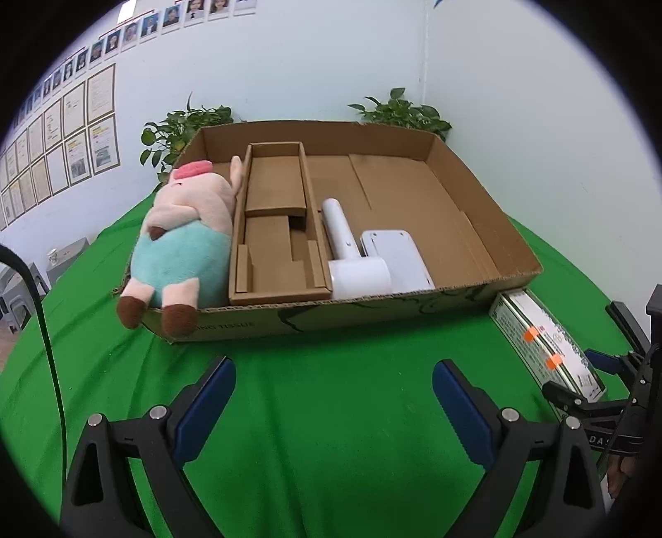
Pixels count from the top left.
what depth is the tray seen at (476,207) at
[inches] Maybe 13.9 in.
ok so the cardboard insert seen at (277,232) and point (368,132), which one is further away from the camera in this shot Point (368,132) is the farther one.
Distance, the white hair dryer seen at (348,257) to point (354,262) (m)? Looks like 0.022 m.
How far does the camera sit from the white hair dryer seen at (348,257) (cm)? 25.0 cm.
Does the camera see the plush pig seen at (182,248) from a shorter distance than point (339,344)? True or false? true
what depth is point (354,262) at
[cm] The depth is 23.0 cm.
